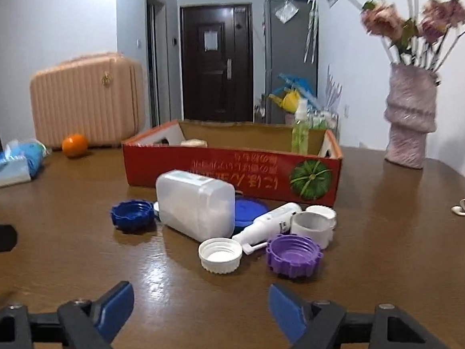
Query: Of the white cap near (220, 255) and the mauve vase, is the white cap near (220, 255) the one that isn't nearer the camera?
Result: no
Query: When painting this scene from back to front, would the mauve vase be painted after the white cap near (220, 255)?
Result: no
Query: Using top-left origin pixel coordinates, which of the white bottle near (273, 223) or the mauve vase has the maximum vertical coordinate?
Result: the white bottle
Query: Would moving the gripper leftward in the image take it from the mauve vase toward the white cap near (220, 255)?
Result: yes
Query: To slide the white cap near (220, 255) toward the mauve vase, which way should I push it, left or right, from the camera's view?
Result: right
